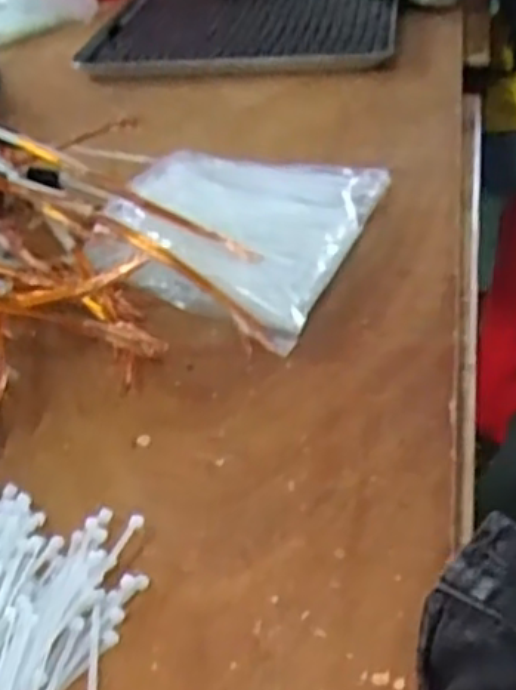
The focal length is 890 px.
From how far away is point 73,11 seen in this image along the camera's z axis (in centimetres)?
128.5

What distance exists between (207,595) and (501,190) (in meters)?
1.12

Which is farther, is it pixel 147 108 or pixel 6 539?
pixel 147 108

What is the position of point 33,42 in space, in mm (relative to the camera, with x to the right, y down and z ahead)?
(-300, -403, 1197)

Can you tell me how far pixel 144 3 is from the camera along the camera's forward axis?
4.097 feet

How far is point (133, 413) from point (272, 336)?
11.2 cm

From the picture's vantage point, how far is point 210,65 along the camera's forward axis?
1.02 m

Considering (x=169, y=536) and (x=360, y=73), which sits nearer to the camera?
(x=169, y=536)

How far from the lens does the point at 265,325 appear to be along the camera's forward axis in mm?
620

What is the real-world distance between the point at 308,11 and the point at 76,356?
80.5cm

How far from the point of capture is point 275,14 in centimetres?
127.7

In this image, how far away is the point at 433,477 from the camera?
0.51 m

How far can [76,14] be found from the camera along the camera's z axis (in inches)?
50.88

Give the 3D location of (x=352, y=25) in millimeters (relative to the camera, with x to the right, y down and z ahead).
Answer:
(132, -445, 1255)

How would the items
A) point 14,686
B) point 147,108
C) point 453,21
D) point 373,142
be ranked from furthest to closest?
point 453,21, point 147,108, point 373,142, point 14,686

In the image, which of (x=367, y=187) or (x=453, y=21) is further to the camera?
(x=453, y=21)

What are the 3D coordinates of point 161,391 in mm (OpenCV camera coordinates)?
(-63, 31, 586)

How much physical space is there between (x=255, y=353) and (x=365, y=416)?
106 mm

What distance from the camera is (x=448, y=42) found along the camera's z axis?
1169 millimetres

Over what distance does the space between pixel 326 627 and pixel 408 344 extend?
23.7 centimetres

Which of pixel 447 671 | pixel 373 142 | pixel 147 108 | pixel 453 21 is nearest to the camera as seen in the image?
pixel 447 671

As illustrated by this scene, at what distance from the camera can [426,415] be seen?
1.793ft

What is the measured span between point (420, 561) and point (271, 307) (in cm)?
22.6
